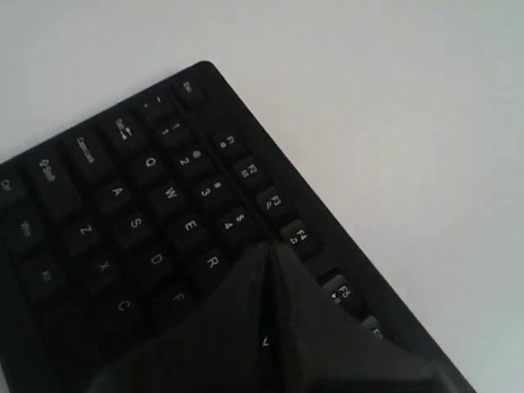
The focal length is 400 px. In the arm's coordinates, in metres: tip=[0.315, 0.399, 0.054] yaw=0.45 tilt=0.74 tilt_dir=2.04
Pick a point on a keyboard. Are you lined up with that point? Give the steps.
Keyboard: at (132, 212)
Where the gripper would land if lowered straight down: (264, 309)
Error right in the picture ≈ -0.059 m
Error up in the picture ≈ 0.039 m
Picture right, in the arm's axes = (cos(yaw), sin(yaw)) = (cos(0.45), sin(0.45)) = (0.900, 0.435)
Picture up, in the arm's axes = (-sin(yaw), cos(yaw)) = (-0.435, 0.900)
Move = error right × picture right + error up × picture up = -0.059 × (0.900, 0.435) + 0.039 × (-0.435, 0.900) = (-0.070, 0.009) m
Target = tip + move = (0.315, 0.399) + (-0.070, 0.009) = (0.245, 0.408) m
Length of the move = √((-0.070)² + 0.009²) = 0.071 m
Lined up (within 0.02 m)? 0.071 ≥ 0.02, so no
